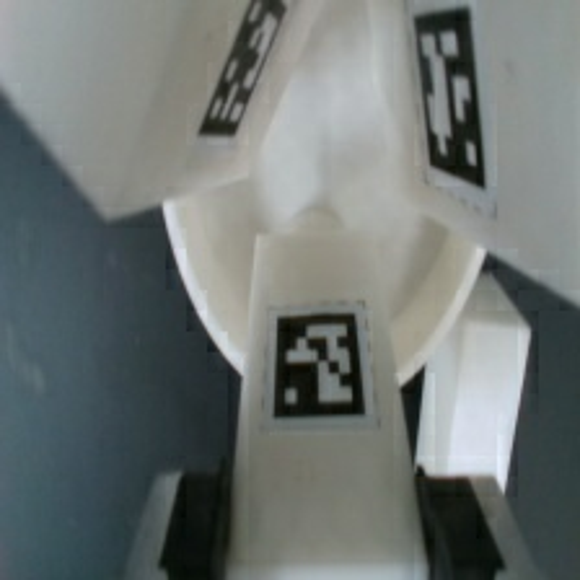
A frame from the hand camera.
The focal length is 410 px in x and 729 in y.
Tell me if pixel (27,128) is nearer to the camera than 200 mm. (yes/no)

Yes

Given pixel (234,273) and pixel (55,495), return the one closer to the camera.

pixel (234,273)

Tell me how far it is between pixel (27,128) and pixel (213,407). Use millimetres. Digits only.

91

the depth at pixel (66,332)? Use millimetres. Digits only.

166

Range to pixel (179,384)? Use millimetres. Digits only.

169

